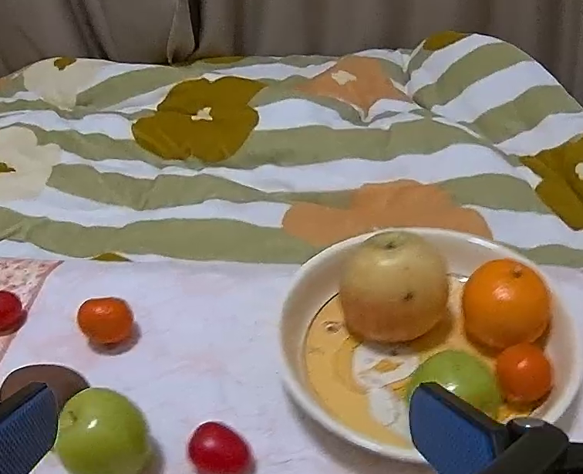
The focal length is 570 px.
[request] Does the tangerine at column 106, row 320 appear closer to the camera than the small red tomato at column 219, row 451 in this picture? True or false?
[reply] False.
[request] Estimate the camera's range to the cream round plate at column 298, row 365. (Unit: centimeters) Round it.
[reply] 35
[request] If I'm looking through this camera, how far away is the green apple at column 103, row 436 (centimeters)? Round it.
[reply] 27
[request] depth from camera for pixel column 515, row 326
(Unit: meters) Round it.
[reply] 0.34
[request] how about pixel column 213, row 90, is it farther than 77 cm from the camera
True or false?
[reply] True.
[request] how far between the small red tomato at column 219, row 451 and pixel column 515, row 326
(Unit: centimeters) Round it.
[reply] 19
